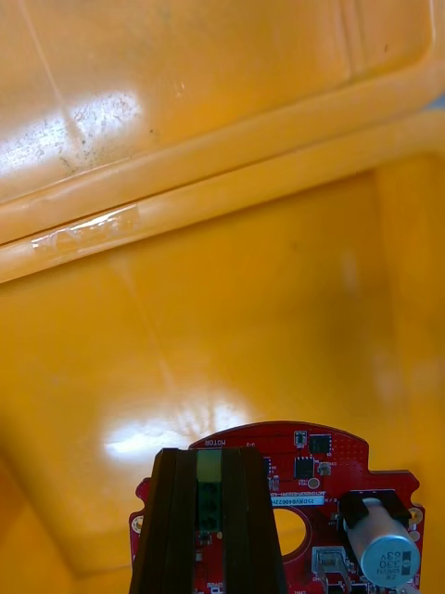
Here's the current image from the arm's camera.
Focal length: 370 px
the surface at [425, 269] observed depth: 18.8 cm
the surface at [82, 43] depth value: 18.3 cm
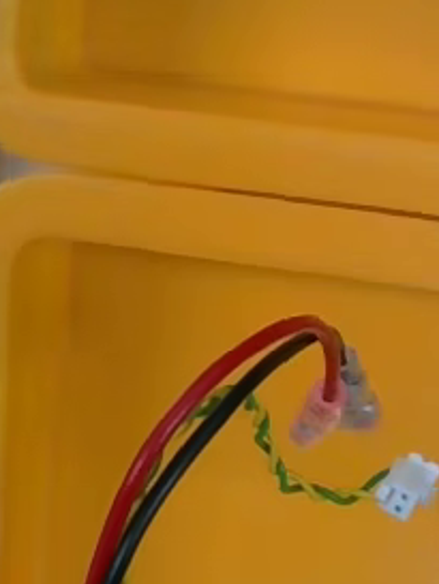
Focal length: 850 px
the surface at [281, 142] observed depth: 18.7 cm
the surface at [341, 206] depth value: 19.1 cm
